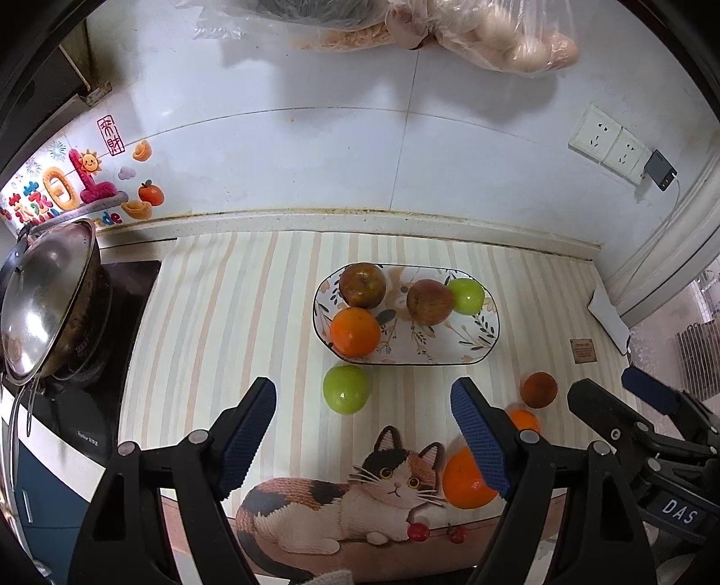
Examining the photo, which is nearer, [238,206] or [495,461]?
[495,461]

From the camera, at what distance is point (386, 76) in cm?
24.7

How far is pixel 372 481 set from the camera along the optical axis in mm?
300

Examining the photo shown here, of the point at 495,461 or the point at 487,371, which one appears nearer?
the point at 495,461

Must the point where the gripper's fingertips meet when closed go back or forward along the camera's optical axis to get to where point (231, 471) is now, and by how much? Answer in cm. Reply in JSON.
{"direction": "back", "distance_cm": 6.4}

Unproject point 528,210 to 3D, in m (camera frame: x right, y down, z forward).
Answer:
(0.318, -0.181, 0.435)

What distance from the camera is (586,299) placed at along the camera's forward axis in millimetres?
463

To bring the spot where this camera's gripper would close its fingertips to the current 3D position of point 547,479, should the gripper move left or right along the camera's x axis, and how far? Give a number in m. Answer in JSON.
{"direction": "right", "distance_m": 0.050}

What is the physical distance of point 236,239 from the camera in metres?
0.467

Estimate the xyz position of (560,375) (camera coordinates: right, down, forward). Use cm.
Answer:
(34.4, 12.1, 38.0)

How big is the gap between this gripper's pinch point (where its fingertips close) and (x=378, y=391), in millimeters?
243

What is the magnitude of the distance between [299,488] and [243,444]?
282mm

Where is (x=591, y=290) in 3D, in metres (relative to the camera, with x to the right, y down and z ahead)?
(0.532, -0.034, 0.476)

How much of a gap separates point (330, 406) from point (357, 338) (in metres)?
0.090

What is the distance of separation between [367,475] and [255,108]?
499 mm

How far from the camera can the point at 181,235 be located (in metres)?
0.461

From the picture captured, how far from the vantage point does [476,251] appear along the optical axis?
0.489m

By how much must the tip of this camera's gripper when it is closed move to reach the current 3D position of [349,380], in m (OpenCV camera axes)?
(-0.015, 0.054, 0.187)

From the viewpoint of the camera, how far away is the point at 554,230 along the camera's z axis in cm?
47.2

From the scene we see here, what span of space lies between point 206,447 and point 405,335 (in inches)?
13.55

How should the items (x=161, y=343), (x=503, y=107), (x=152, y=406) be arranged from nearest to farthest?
1. (x=503, y=107)
2. (x=152, y=406)
3. (x=161, y=343)

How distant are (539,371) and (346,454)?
33.2cm

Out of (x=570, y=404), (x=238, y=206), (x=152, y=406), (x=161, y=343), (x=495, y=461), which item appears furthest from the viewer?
(x=238, y=206)

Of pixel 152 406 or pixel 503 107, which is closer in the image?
pixel 503 107

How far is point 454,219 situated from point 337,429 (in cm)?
39.7

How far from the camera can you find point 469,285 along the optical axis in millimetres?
383

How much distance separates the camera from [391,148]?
34.7 centimetres
